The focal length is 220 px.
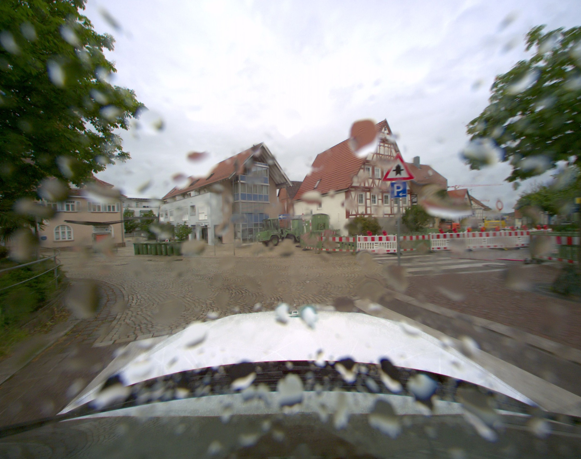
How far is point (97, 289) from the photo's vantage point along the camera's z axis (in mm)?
6789

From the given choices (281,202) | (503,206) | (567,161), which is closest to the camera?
(567,161)

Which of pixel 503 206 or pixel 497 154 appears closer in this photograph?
pixel 497 154

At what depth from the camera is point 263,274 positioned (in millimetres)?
8199

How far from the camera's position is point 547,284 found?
483 cm

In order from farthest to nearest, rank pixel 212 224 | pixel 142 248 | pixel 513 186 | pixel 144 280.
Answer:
pixel 212 224
pixel 142 248
pixel 144 280
pixel 513 186

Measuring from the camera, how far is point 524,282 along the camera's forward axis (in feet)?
17.7

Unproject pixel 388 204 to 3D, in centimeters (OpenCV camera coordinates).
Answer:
(998, -247, 2312)

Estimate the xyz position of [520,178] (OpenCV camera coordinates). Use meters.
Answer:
(5.48, -1.19, 5.29)

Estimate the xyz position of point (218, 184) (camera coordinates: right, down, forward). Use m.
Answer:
(-11.14, -6.39, 32.02)

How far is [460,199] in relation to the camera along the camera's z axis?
56.9 meters

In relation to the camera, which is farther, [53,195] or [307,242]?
[307,242]

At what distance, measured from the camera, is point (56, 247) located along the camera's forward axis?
6.78m

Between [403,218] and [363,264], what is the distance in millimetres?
15578

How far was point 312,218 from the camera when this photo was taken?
67.2 feet

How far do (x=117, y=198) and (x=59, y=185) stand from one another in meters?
26.3

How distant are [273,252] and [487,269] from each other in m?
11.0

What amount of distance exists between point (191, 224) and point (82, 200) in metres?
13.4

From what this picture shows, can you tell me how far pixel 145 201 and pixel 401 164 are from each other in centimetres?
9161

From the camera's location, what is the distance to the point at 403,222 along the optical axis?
884 inches

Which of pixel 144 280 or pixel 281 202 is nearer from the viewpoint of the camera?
pixel 144 280

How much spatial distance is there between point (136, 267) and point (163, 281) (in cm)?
599

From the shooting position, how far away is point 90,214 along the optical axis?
2932cm
